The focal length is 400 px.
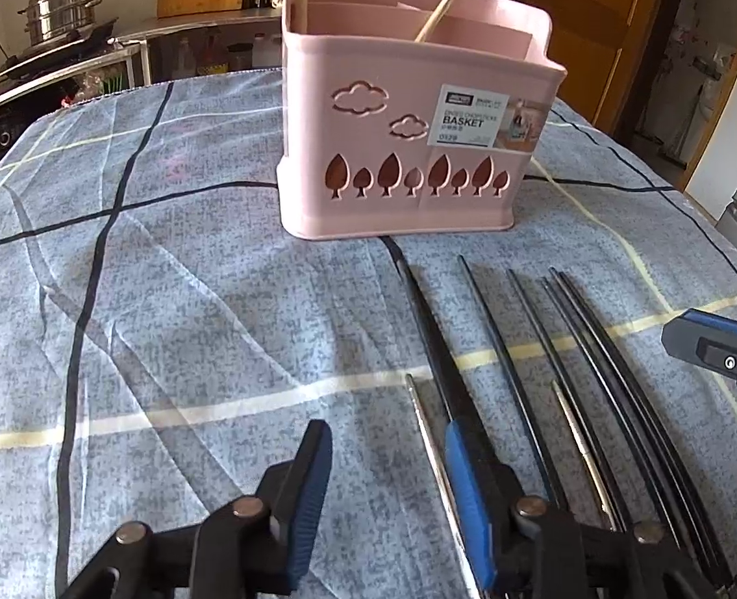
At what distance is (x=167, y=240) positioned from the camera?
20.1 centimetres

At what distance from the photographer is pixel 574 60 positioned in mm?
1255

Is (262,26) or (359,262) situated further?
(262,26)

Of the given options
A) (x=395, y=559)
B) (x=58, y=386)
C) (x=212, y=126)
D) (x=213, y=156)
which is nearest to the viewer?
(x=395, y=559)

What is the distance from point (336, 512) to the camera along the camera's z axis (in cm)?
11.8

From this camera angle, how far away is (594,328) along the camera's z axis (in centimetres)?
18.7

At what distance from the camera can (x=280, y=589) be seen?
6.0cm

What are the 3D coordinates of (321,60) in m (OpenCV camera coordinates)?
(-0.021, -0.102, 0.148)

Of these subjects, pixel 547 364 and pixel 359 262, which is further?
pixel 359 262

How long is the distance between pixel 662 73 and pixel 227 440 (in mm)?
3825

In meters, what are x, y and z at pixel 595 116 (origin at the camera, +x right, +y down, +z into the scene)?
(1.028, -0.868, 1.492)

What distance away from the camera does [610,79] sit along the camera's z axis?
1.348 metres

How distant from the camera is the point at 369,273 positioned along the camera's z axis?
0.198 meters

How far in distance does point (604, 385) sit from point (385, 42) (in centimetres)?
18.4

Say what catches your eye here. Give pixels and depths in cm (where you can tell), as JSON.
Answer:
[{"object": "steel steamer pot", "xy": [62, 12]}, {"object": "pink chopstick basket", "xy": [412, 135], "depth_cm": 18.8}, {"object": "blue checked cloth", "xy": [133, 336], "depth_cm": 15.5}]

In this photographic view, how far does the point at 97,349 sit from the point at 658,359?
0.282m

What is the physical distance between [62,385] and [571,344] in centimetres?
24.0

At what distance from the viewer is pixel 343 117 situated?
172 millimetres
